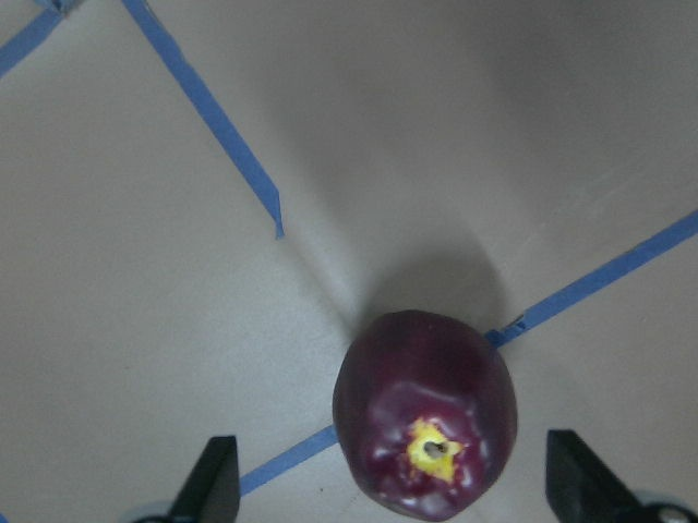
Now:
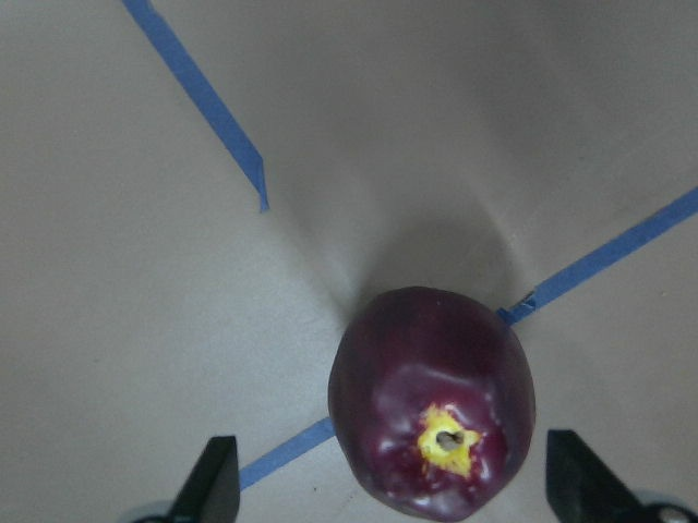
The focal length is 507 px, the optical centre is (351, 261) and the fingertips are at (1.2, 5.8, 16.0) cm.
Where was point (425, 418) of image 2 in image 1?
[414, 430]
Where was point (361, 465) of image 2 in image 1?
[358, 469]
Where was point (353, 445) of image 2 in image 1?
[352, 451]
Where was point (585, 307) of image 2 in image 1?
[570, 330]
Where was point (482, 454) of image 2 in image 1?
[464, 463]
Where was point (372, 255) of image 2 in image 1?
[376, 280]
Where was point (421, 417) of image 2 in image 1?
[410, 428]
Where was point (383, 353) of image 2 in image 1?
[379, 371]
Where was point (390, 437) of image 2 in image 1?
[383, 445]
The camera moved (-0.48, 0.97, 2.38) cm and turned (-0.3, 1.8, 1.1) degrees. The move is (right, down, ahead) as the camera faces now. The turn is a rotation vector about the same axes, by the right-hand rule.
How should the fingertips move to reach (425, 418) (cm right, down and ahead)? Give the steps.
Match in image 1: (414, 430)
Lens distortion: small
Corrected for the turn = (414, 430) rotated by (0.3, -1.8, -1.1) degrees = (401, 425)
Parallax in x = 401 - 425 = -24 px
Pixels from centre = 401 - 351 = 50 px
Depth = (focal length * move right - pixels from centre * move ahead) / parallax = (507 * (-0.48) - 50 * 2.38) / (-24) = (-243.36 - 119) / (-24) = -362.36 / (-24) = 15.1 cm
Right of the camera = (x - centre x) * depth / focal length = (425 - 351) * 15.1 / 507 = 2.2 cm
Down from the camera = (y - centre y) * depth / focal length = (418 - 261) * 15.1 / 507 = 4.7 cm
From the fingertips = (right, down, depth) - fingertips = (2.2, 4.7, 15.1) - (1.2, 5.8, 16.0) = (1.0, -1.1, -0.9) cm
Between the fingers? maybe
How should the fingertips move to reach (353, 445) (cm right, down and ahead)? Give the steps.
Match in image 1: (352, 451)
Lens distortion: small
Corrected for the turn = (352, 451) rotated by (0.3, -1.8, -1.1) degrees = (340, 448)
Parallax in x = 340 - 353 = -13 px
Pixels from centre = 340 - 351 = -11 px
Depth = (focal length * move right - pixels from centre * move ahead) / parallax = (507 * (-0.48) - (-11) * 2.38) / (-13) = (-243.36 - (-26.18)) / (-13) = -217.18 / (-13) = 16.7 cm
Right of the camera = (x - centre x) * depth / focal length = (353 - 351) * 16.7 / 507 = 0.1 cm
Down from the camera = (y - centre y) * depth / focal length = (445 - 261) * 16.7 / 507 = 6.1 cm
From the fingertips = (right, down, depth) - fingertips = (0.1, 6.1, 16.7) - (1.2, 5.8, 16.0) = (-1.1, 0.3, 0.7) cm
Between the fingers? maybe
